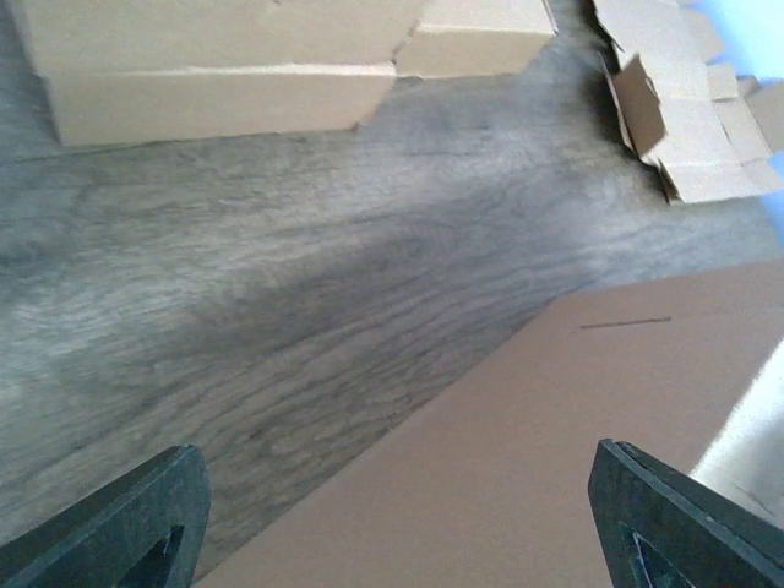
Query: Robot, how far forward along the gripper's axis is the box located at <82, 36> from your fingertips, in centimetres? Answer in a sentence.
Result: The forward offset of the box located at <82, 36> from the gripper's fingertips along the gripper's axis is 13.5 cm.
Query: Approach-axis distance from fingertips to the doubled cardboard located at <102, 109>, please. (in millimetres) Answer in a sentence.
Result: Measured along the approach axis, the fingertips are short of the doubled cardboard located at <102, 109> by 174 mm.
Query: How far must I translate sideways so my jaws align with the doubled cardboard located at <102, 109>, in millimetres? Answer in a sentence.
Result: The left/right gap between the gripper fingers and the doubled cardboard located at <102, 109> measures 143 mm left.
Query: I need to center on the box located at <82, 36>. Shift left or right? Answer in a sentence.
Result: To grasp the box located at <82, 36>, the jaws have to slide left.
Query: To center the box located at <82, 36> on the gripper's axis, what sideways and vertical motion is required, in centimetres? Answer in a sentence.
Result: To center the box located at <82, 36> on the tool axis, the gripper moves 12.1 cm left and 8.6 cm up.
